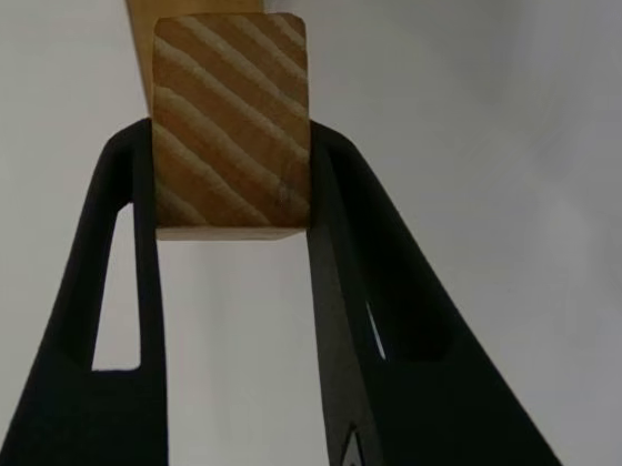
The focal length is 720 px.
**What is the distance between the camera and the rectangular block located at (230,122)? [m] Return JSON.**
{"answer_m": 0.110}

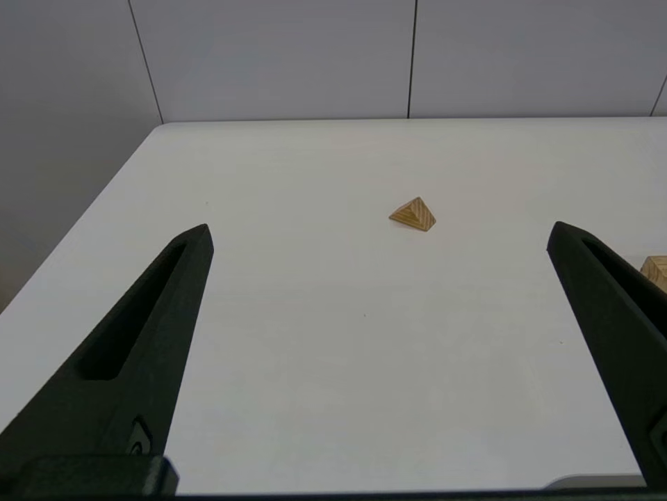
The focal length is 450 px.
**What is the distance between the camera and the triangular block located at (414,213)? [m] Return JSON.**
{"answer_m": 0.487}

